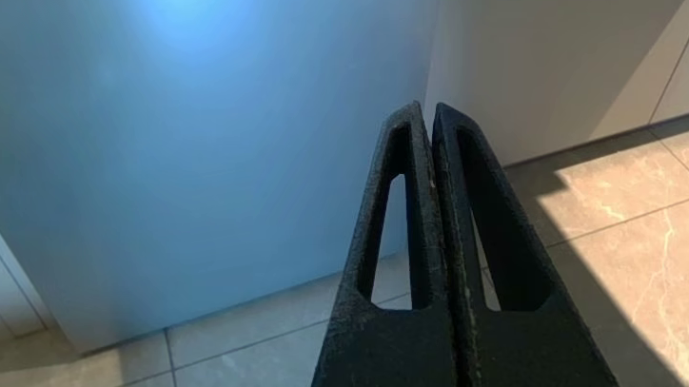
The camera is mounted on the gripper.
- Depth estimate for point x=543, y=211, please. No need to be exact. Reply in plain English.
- 130 cm.
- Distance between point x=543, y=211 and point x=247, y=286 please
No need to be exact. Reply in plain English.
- Just about 63 cm.
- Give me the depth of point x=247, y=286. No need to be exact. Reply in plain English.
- 112 cm or so.
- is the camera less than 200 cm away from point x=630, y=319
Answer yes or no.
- Yes
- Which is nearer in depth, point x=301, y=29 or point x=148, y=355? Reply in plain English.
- Point x=301, y=29, it seems.
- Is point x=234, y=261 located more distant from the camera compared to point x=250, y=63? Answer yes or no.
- Yes
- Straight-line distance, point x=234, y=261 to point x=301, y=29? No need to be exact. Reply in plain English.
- Best guess: 45 cm.
